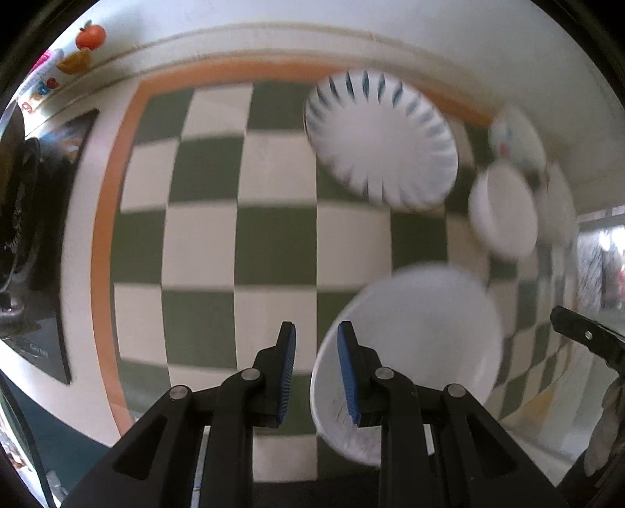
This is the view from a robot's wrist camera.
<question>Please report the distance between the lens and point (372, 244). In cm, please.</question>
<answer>22.5 centimetres</answer>
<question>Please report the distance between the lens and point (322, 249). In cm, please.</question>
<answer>21.8 centimetres</answer>
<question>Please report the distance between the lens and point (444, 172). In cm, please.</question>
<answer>23.1 centimetres</answer>
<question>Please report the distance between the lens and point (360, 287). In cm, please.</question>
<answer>22.0 centimetres</answer>
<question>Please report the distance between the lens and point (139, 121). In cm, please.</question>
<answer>20.1 centimetres</answer>
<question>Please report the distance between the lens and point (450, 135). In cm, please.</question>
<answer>22.2 centimetres</answer>
